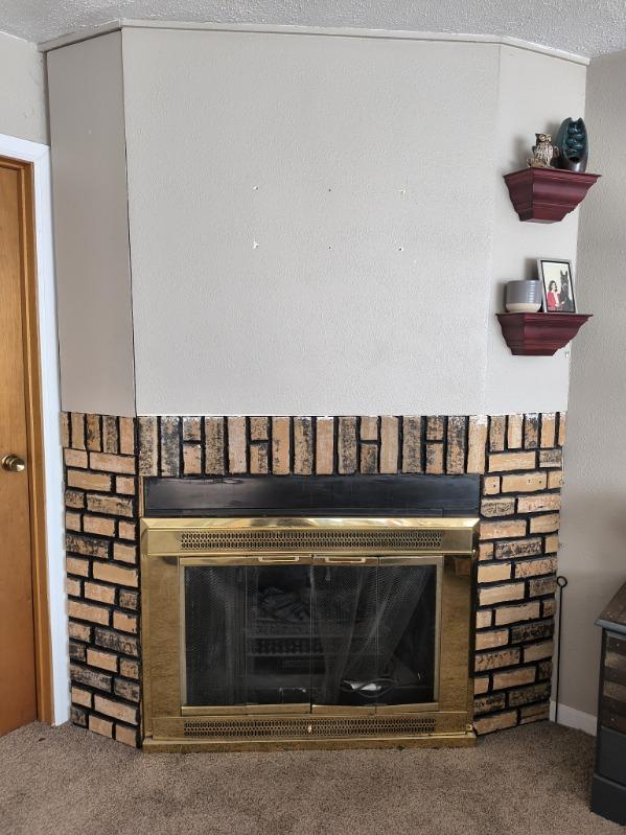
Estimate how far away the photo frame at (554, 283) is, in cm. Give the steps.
Endpoints: (554, 259), (560, 313)
Actual size ≈ 17.8 cm
Apparent size = sqrt((560 - 554)^2 + (313 - 259)^2) = 54 px
Focal length ≈ 680 px
Distance from the camera = focal length * actual size / apparent size = 680 * 17.8 / 54 = 224.1 cm
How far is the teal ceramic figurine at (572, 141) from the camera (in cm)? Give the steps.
Endpoints: (571, 117), (571, 171)
Actual size ≈ 16.8 cm
Apparent size = 171 - 117 = 54 px
Distance from the camera = focal length * actual size / apparent size = 680 * 16.8 / 54 = 211.6 cm
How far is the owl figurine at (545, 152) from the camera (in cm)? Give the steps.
Endpoints: (543, 132), (543, 168)
Actual size ≈ 11.1 cm
Apparent size = 168 - 132 = 36 px
Distance from the camera = focal length * actual size / apparent size = 680 * 11.1 / 36 = 209.7 cm
